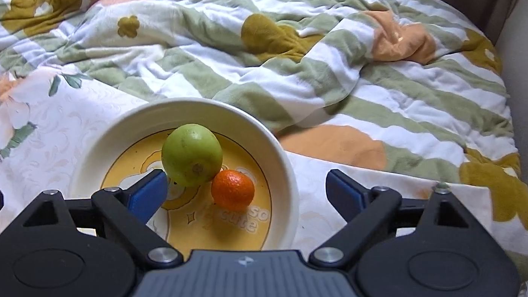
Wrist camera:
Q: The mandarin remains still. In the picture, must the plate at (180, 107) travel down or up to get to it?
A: down
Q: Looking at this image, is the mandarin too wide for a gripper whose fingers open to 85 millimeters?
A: No.
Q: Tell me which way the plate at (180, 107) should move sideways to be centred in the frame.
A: right
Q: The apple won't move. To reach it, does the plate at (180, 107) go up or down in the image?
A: down
